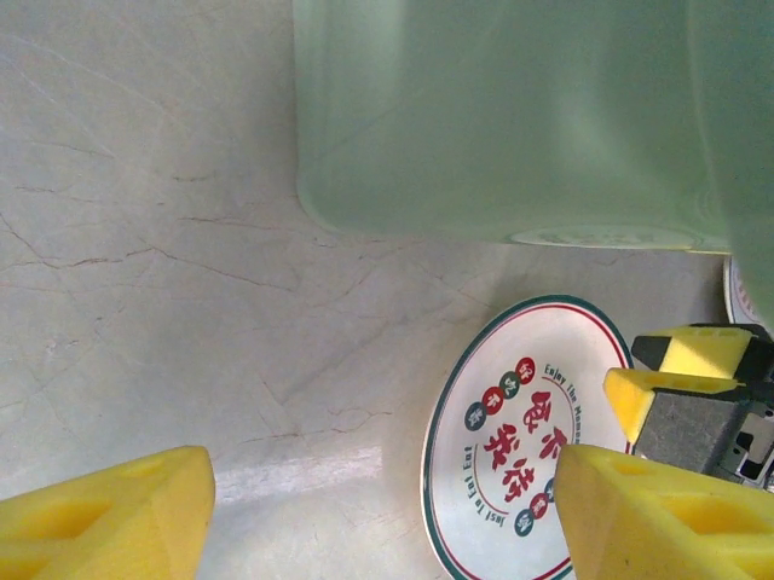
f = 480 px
**Question:** how far forward must the claw go to be level with the plate at x=523, y=395
Report lengths in cm.
**Answer:** 16.4

**Question:** The plate at x=523, y=395 sideways from the fingers: how far (cm)? Use signs: + is right.
**Answer:** +8.7

